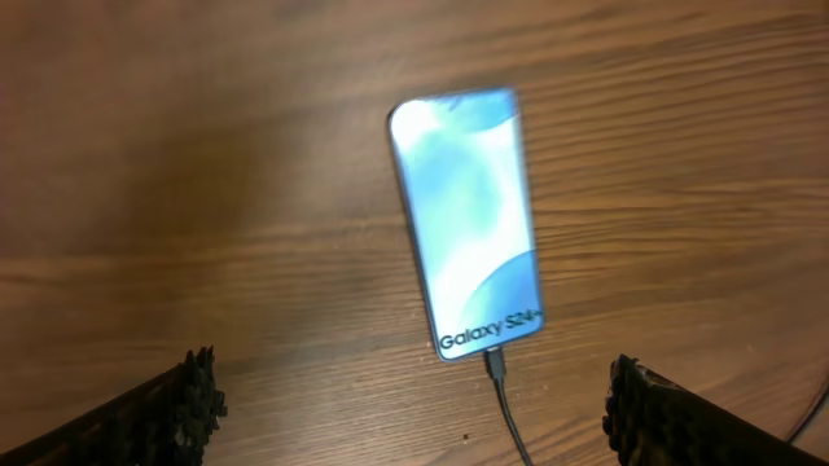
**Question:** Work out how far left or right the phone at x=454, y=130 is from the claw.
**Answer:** 2.2cm right.

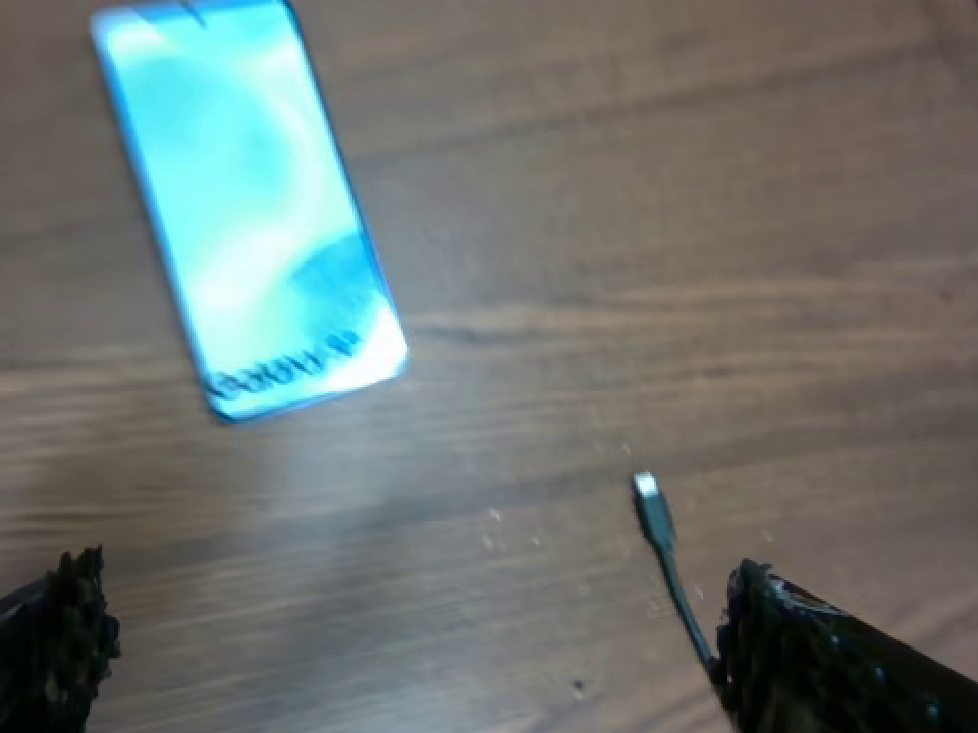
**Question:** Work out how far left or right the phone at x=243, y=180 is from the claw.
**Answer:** 6.5cm left.

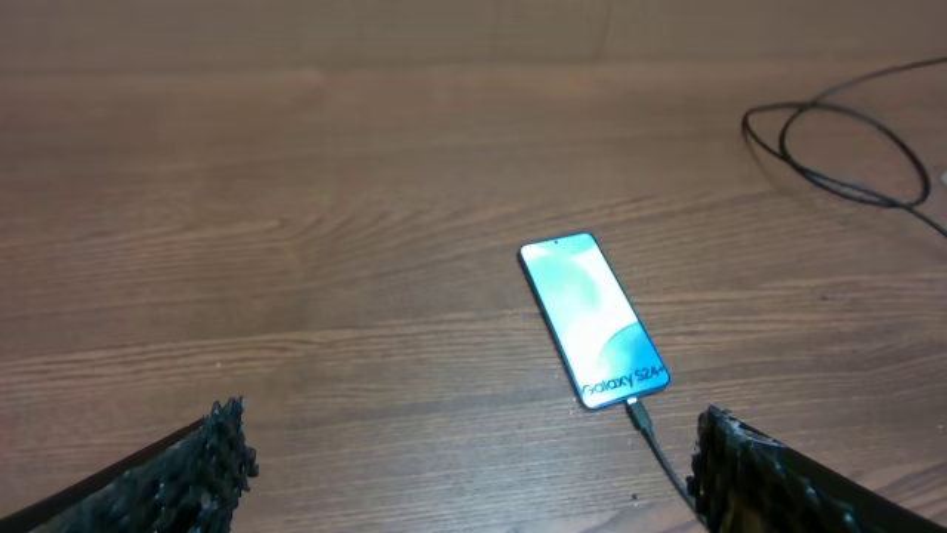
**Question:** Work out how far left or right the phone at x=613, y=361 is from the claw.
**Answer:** 11.0cm right.

